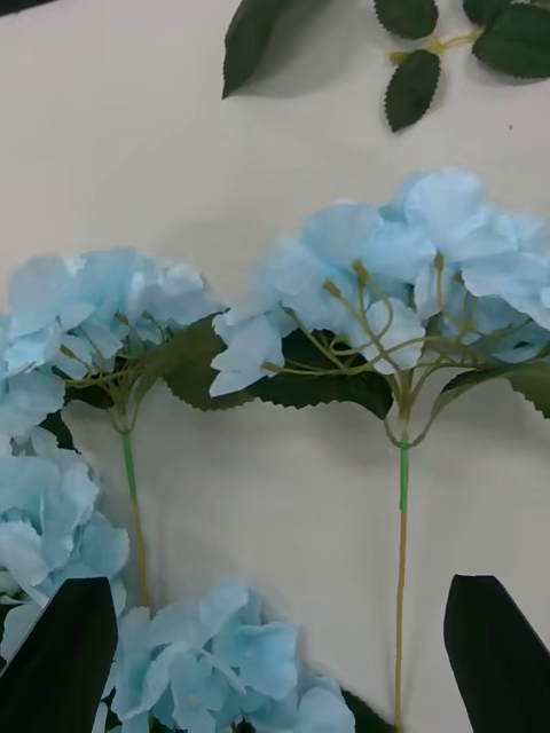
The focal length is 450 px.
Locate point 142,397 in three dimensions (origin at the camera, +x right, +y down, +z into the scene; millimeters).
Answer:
(-89, 21, 317)

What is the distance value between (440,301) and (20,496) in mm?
269

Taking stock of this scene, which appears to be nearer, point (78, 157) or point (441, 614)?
point (441, 614)

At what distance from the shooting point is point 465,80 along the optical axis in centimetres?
25.6

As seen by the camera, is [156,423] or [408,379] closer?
[408,379]

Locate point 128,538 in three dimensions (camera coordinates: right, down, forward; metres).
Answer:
(-0.098, 0.120, 0.314)

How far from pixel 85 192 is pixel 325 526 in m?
0.308

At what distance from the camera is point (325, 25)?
0.953 ft

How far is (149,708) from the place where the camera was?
210 millimetres

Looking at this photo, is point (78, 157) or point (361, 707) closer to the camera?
point (361, 707)

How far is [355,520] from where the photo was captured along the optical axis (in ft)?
0.858

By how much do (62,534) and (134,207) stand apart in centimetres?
23.3

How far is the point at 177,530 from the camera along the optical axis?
0.303m

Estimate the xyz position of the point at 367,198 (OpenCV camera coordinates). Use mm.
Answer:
(60, -103, 273)

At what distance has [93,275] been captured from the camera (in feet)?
0.785

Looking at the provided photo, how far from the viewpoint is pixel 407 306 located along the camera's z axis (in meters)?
0.201

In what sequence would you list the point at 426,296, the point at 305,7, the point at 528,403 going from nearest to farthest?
the point at 426,296, the point at 528,403, the point at 305,7

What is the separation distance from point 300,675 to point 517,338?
8.83 inches

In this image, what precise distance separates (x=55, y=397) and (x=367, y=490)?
0.186 m

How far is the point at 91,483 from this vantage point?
11.68 inches

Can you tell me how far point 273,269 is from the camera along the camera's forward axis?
0.602ft

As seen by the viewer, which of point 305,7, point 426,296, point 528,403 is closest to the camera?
point 426,296

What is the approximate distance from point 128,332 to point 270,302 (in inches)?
4.31
